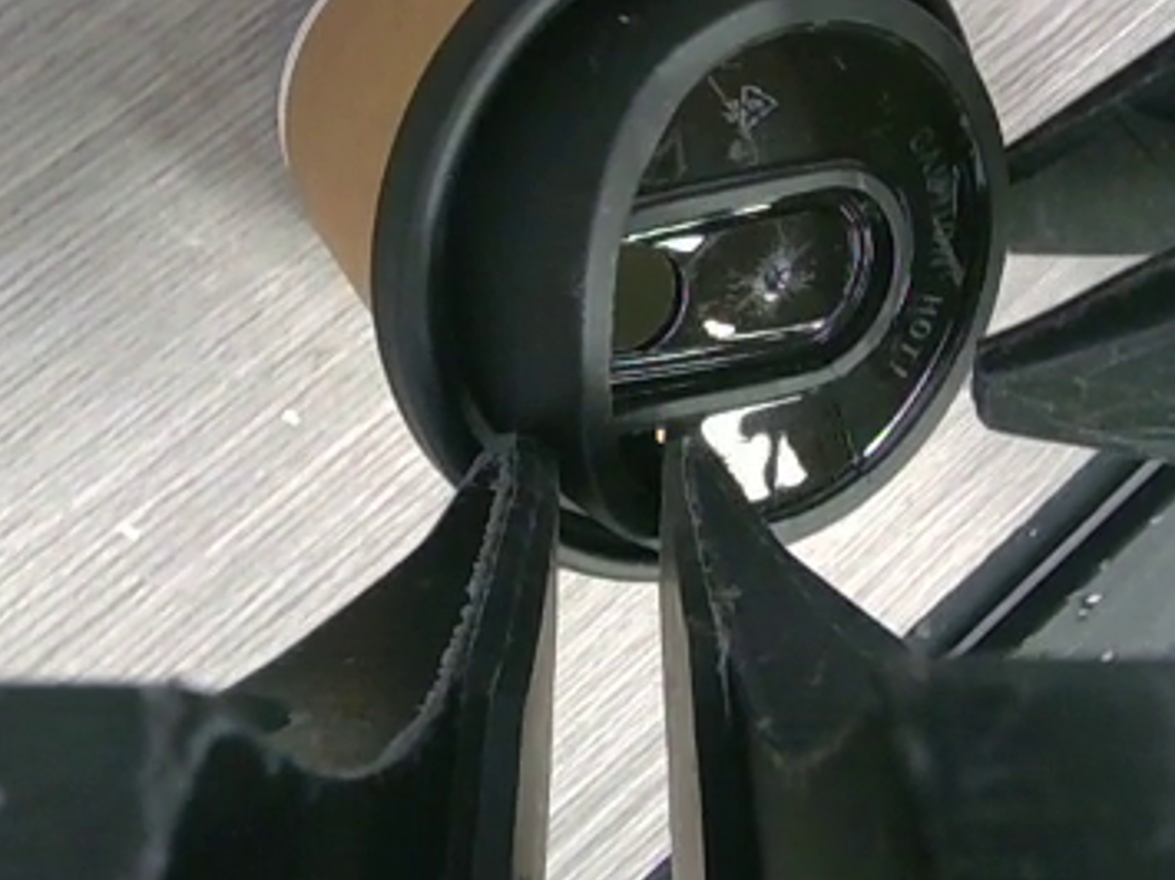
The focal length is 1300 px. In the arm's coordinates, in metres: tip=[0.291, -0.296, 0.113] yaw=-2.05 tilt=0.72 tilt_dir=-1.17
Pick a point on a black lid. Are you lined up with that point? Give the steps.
Black lid: pixel (713, 117)
Going straight down, the gripper lands at: (603, 464)
Offset right in the image ≈ 0.014 m
Offset up in the image ≈ 0.039 m
Image right, in the arm's axes = (cos(yaw), sin(yaw)) = (cos(-2.05), sin(-2.05)) = (-0.461, -0.887)
Image up, in the arm's axes = (-sin(yaw), cos(yaw)) = (0.887, -0.461)
Move = offset right * image right + offset up * image up = 0.014 * (-0.461, -0.887) + 0.039 * (0.887, -0.461) = (0.028, -0.030) m
Target = tip + move = (0.291, -0.296) + (0.028, -0.030) = (0.319, -0.326) m
Distance to move = sqrt(0.028^2 + (-0.030)^2) = 0.041 m
Lined up (within 0.02 m)? 0.041 >= 0.02, so no
